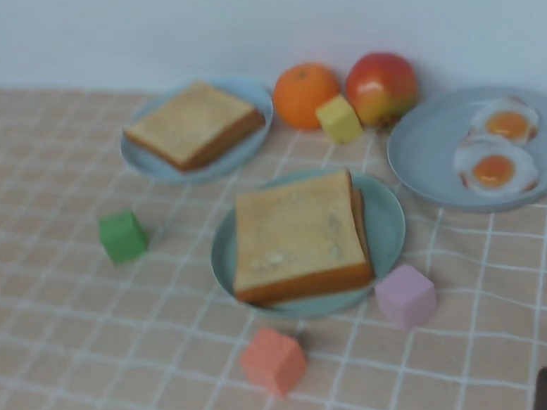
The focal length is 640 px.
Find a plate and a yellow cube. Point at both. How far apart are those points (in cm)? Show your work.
Plate: pixel (431, 130), depth ≈ 68.6 cm
Yellow cube: pixel (336, 116), depth ≈ 68.6 cm
Offset in the image plane ≈ 10.2 cm
Depth offset = 68.6 - 68.6 = 0.0 cm
Straight-line distance = √(offset in the image plane² + depth offset²) = √(10.2² + 0.0²) = 10.2 cm
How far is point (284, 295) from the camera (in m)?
0.557
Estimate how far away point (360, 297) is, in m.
0.550
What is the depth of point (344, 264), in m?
0.535
